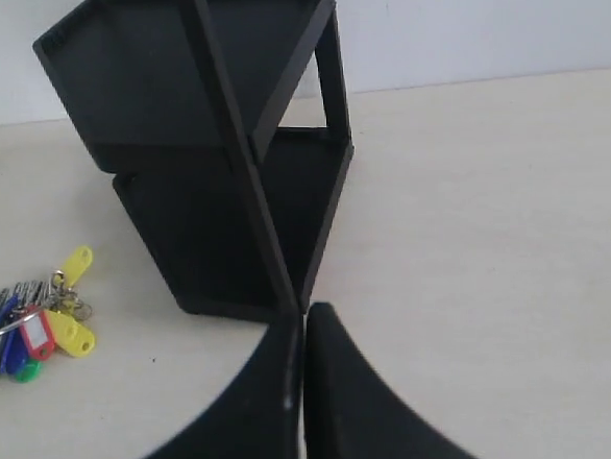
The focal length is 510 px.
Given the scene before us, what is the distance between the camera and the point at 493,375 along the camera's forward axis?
35.2cm

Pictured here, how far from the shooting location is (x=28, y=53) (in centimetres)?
63.7

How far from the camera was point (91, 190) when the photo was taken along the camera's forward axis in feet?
1.895

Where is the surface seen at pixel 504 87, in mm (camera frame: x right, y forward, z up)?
(224, 575, 161)

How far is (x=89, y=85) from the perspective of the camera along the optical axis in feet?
1.200

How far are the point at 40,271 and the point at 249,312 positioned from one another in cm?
23.3

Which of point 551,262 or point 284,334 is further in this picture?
point 551,262

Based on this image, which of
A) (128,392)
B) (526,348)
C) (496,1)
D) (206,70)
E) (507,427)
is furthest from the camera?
(496,1)

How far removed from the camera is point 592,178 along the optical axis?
0.455 m

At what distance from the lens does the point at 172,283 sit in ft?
1.440

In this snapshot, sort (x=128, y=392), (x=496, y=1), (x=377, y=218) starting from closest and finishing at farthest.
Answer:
(x=128, y=392) → (x=377, y=218) → (x=496, y=1)

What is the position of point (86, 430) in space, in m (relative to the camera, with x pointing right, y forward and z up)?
(-0.157, 0.380, -0.143)

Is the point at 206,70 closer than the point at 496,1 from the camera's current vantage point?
Yes

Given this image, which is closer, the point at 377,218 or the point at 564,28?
the point at 377,218

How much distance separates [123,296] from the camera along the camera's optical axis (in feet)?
1.508

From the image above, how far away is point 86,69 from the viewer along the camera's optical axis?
1.271 ft

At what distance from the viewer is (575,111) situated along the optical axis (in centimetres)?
52.3

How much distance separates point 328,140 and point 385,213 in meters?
0.110

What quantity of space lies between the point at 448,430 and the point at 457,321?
0.262 ft

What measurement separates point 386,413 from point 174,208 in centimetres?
45.7

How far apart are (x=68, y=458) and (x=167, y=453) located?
36.2cm

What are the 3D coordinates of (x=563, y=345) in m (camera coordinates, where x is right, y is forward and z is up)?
(0.176, 0.357, -0.079)

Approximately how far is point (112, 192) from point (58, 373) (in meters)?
0.216
